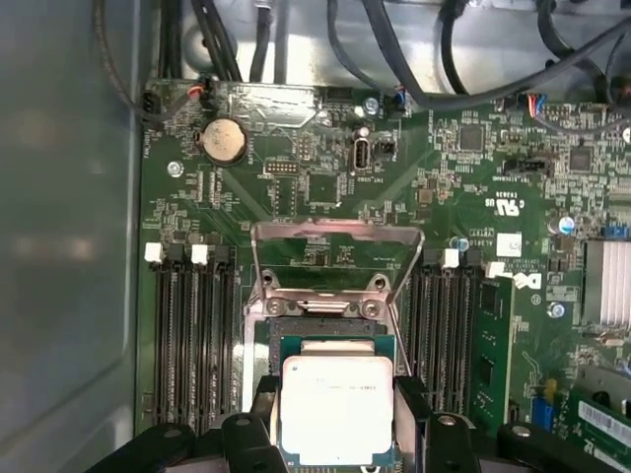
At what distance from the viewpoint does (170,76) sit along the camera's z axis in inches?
8.05

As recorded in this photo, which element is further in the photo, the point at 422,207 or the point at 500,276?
the point at 422,207

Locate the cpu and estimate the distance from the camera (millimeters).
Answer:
(335, 408), 149 millimeters

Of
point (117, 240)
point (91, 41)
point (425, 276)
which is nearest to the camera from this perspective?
point (91, 41)

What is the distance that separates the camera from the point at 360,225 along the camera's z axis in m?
0.196

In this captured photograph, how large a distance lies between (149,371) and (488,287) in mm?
169

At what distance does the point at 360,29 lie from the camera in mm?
209

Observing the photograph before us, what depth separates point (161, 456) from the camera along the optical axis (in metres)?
0.093

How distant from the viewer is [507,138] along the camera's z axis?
199 mm

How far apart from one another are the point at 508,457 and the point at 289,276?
0.120 meters

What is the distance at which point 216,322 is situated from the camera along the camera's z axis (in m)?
0.192

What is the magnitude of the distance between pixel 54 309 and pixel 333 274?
0.387 feet

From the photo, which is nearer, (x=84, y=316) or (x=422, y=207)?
(x=84, y=316)

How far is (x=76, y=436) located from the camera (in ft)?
0.481

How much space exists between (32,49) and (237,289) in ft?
0.400

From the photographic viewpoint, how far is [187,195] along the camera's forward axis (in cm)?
19.2

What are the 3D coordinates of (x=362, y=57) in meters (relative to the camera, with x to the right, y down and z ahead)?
(0.026, -0.099, 0.209)

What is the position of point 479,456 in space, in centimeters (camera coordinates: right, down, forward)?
(4.4, 5.7, 10.2)
